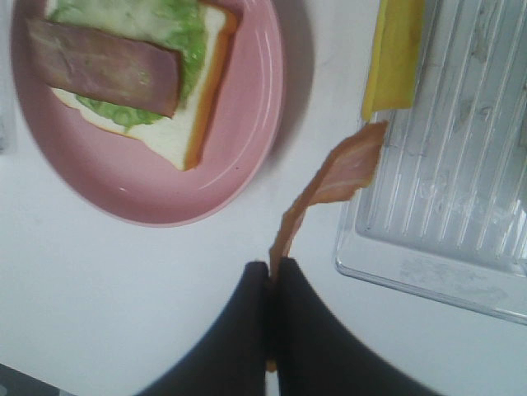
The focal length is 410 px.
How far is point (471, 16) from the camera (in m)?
0.231
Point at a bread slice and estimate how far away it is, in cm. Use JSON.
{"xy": [176, 138], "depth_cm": 28.0}
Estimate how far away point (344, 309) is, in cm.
29.8
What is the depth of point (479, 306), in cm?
26.9
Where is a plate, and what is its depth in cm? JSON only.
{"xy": [110, 168], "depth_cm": 32.4}
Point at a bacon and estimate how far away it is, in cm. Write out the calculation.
Position in the image: (97, 65)
Endpoints: (93, 98), (108, 34)
Span in the image = √((108 − 93)² + (98 − 34)²) = 66 px
True span ≈ 4.3 cm
Depth = focal length × true span ÷ span in the image = 410 × 4.3 ÷ 66 = 26.7 cm
